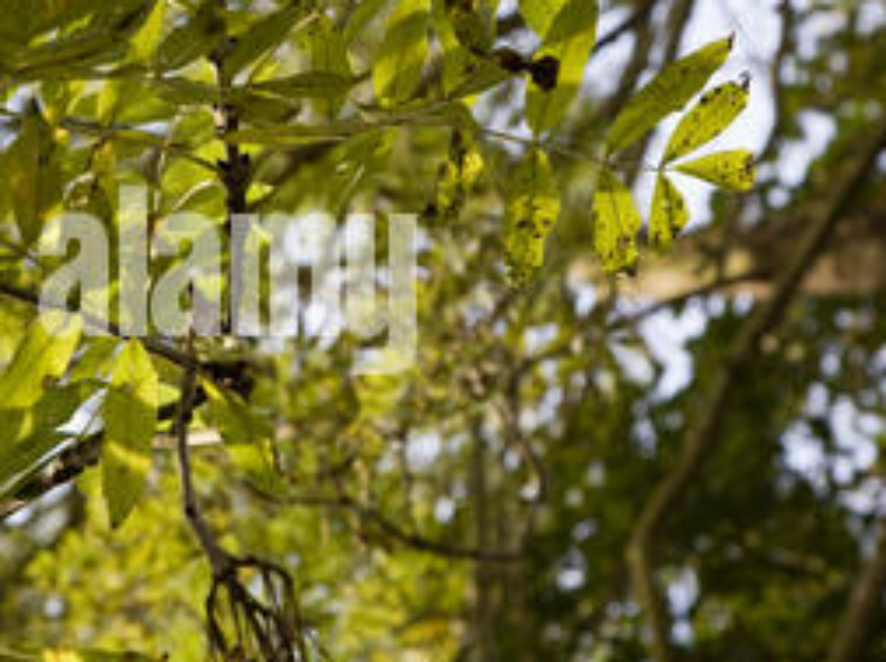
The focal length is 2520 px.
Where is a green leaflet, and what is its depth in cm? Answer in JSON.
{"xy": [127, 429], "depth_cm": 108.1}
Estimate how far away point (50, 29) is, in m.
0.930
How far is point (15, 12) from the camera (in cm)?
93.1
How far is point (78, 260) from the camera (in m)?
1.080
